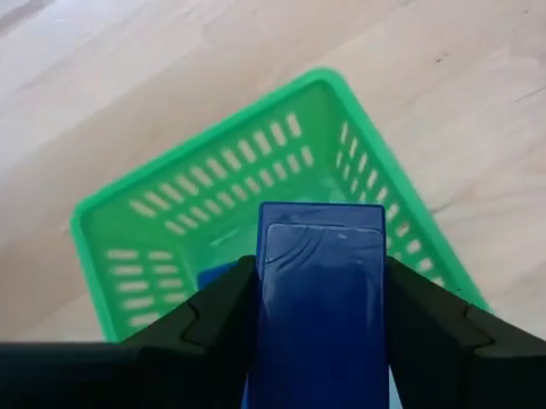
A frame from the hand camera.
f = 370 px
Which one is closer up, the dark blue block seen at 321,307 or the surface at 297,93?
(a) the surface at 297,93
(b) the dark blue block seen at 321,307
(b)

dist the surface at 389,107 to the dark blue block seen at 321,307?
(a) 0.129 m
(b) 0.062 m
(a)

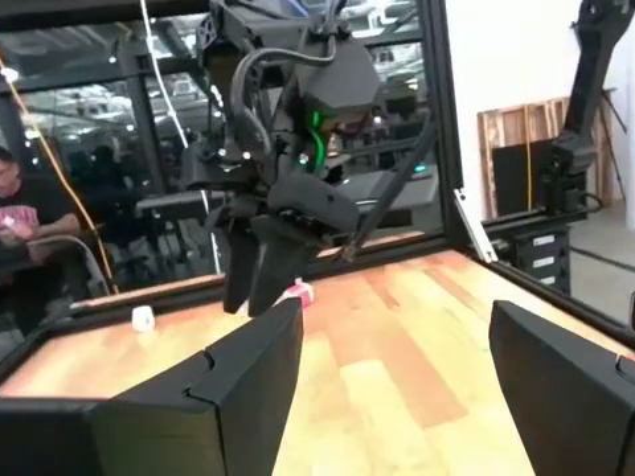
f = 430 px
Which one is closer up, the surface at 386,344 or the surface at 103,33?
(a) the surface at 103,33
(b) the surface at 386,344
(b)

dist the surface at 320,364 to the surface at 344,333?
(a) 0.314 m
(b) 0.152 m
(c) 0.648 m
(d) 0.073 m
(d)

